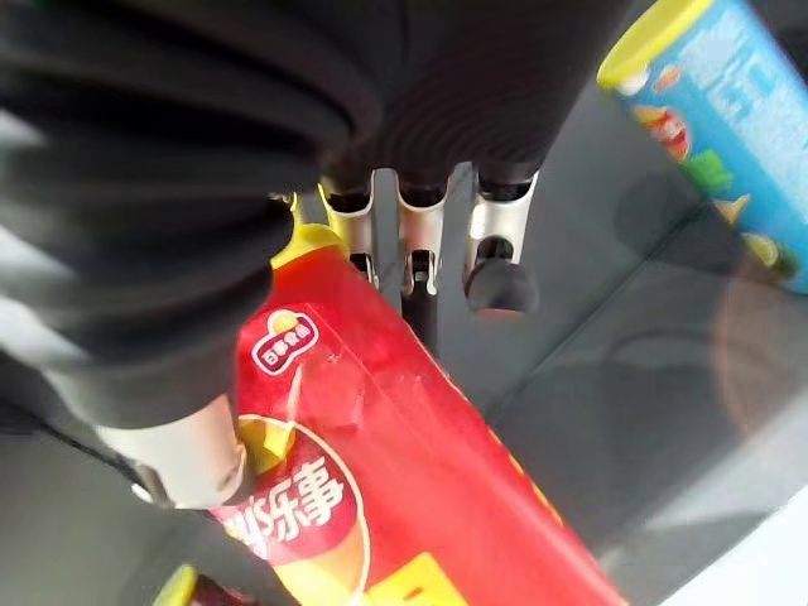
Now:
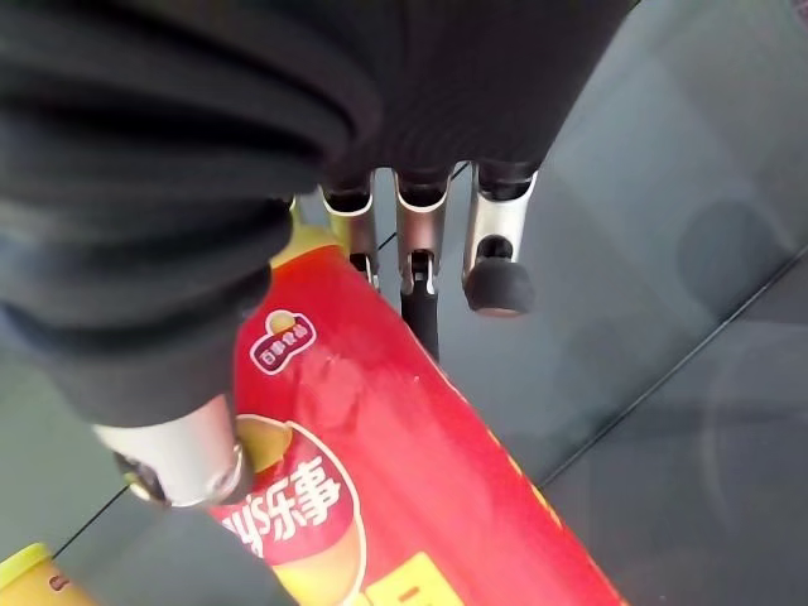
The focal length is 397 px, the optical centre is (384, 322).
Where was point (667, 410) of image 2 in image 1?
[617, 319]
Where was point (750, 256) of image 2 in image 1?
[685, 196]
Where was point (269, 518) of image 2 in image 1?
moved
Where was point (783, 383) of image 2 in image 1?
[690, 299]
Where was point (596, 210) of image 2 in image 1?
[565, 180]
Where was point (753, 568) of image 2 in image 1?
[650, 418]
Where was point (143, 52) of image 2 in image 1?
on the gripper
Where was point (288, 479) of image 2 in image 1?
moved
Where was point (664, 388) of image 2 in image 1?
[617, 302]
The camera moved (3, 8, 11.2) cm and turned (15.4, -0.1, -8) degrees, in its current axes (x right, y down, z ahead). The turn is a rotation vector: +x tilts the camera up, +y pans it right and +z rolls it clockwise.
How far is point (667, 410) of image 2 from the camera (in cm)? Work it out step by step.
Same point in image 1: (617, 319)
Lens distortion: small
With the camera's turn undone = (617, 319) rotated by (-15.4, 0.1, 8) degrees = (619, 463)
Shift in y = 463 - 410 = 53 px
Pixels from centre = 463 - 322 = 141 px
Depth = (focal length · move down - pixels from centre · move ahead) / shift = (397 · 8 - 141 · 11.2) / 53 = (3176 - 1579.2) / 53 = 1596.8 / 53 = 30.1 cm
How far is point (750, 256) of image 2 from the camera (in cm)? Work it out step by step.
Same point in image 1: (685, 196)
Lens distortion: small
With the camera's turn undone = (685, 196) rotated by (-15.4, 0.1, 8) degrees = (683, 347)
Shift in y = 347 - 256 = 91 px
Pixels from centre = 347 - 322 = 25 px
Depth = (focal length · move down - pixels from centre · move ahead) / shift = (397 · 8 - 25 · 11.2) / 91 = (3176 - 280) / 91 = 2896 / 91 = 31.8 cm
